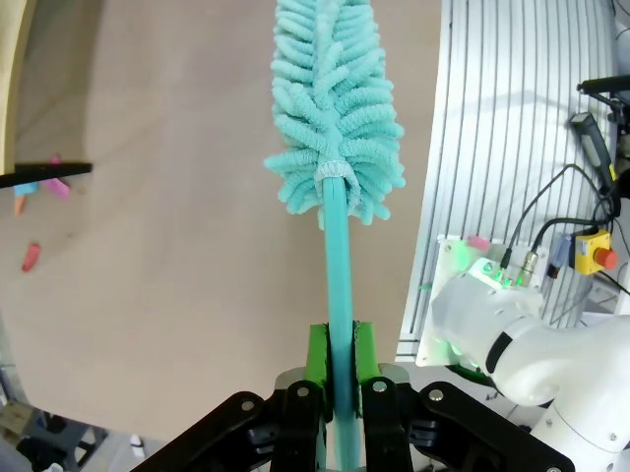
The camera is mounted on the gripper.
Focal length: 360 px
[INFO] true distance the spot at pixel (157,289) to the spot at pixel (16,272) (centimeters): 23.8
[INFO] true distance the spot at pixel (601,87) to the spot at pixel (206,426) (centimeters): 60.3
[INFO] true distance the spot at pixel (421,441) to the spot at pixel (306,66) (centimeters): 15.2
[INFO] the spot at pixel (421,441) distance to camera (centimeters): 9.5
[INFO] the spot at pixel (306,66) depth (from camera) (centimeters): 14.5
[INFO] depth margin the spot at pixel (16,272) over the spot at pixel (206,426) (centimeters): 28.8
[INFO] the spot at pixel (601,87) z-depth (centimeters): 37.1
[INFO] camera depth of the spot at pixel (315,231) (centimeters): 39.7
